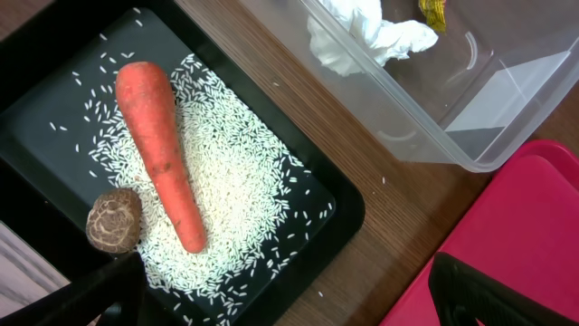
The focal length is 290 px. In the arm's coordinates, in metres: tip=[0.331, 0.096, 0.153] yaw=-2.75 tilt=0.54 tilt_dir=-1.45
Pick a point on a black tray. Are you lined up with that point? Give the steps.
Black tray: pixel (55, 176)
Going straight down, the gripper lands at: (258, 214)
Error right in the image: about -0.160 m
Error up in the image: about 0.030 m
Image right, in the arm's axes = (cos(yaw), sin(yaw)) = (cos(-2.75), sin(-2.75)) = (-0.924, -0.382)
Image up, in the arm's axes = (-sin(yaw), cos(yaw)) = (0.382, -0.924)
Move = error right * image right + error up * image up = -0.160 * (-0.924, -0.382) + 0.030 * (0.382, -0.924) = (0.159, 0.033) m
New position = tip + move = (0.331, 0.096) + (0.159, 0.033) = (0.490, 0.129) m
Distance to move = sqrt(0.159^2 + 0.033^2) = 0.162 m
Lined up (within 0.02 m)? 0.162 >= 0.02, so no
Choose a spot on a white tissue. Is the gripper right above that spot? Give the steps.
White tissue: pixel (386, 39)
Going straight down, the gripper lands at: (258, 214)
Error right in the image: about 0.099 m
Error up in the image: about 0.145 m
Image right, in the arm's axes = (cos(yaw), sin(yaw)) = (cos(-2.75), sin(-2.75)) = (-0.924, -0.382)
Image up, in the arm's axes = (-sin(yaw), cos(yaw)) = (0.382, -0.924)
Move = error right * image right + error up * image up = 0.099 * (-0.924, -0.382) + 0.145 * (0.382, -0.924) = (-0.036, -0.172) m
New position = tip + move = (0.331, 0.096) + (-0.036, -0.172) = (0.295, -0.076) m
Distance to move = sqrt((-0.036)^2 + (-0.172)^2) = 0.176 m
Lined up (within 0.02 m)? 0.176 >= 0.02, so no
